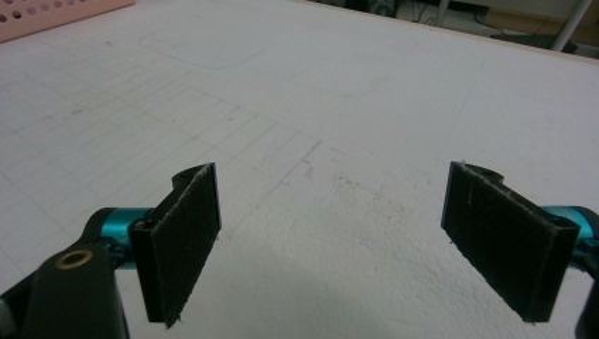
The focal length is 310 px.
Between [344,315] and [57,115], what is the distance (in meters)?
0.263

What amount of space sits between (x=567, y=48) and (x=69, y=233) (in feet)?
7.930

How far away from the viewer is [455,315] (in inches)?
5.26

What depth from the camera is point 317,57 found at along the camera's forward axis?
1.047 feet

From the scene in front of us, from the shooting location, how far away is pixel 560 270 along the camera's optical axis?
2.51 inches

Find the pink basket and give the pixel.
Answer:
[50, 13]

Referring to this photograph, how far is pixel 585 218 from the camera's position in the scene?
0.072 metres

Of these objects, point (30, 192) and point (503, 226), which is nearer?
point (503, 226)

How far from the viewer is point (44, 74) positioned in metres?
0.295

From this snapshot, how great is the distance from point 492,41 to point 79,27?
0.499m

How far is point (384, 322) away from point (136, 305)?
0.107 metres

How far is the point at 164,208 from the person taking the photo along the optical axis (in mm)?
71

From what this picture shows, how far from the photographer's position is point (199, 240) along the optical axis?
84 mm

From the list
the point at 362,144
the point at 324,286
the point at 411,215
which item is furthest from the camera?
the point at 362,144

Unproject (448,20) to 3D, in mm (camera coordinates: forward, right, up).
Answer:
(2195, 1075, 1070)

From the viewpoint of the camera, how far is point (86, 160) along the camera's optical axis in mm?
206

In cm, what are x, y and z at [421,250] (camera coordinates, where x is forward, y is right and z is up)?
(15.6, 6.3, -4.2)

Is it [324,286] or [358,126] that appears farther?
[358,126]
